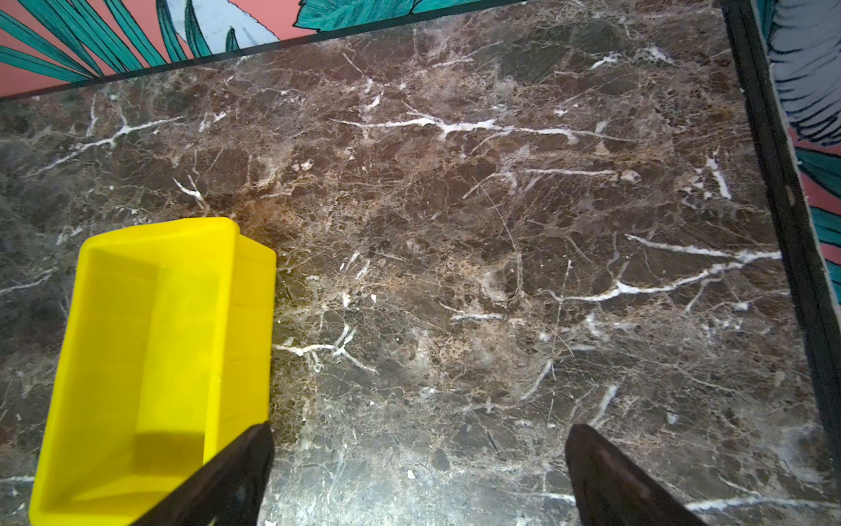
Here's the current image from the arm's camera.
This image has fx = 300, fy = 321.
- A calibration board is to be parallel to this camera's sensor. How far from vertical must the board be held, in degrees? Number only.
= 74
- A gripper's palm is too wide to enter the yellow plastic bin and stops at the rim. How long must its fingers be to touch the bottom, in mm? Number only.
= 69
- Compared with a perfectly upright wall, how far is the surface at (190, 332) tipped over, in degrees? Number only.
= 87
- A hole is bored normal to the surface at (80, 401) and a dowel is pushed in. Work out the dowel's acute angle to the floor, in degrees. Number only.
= 3
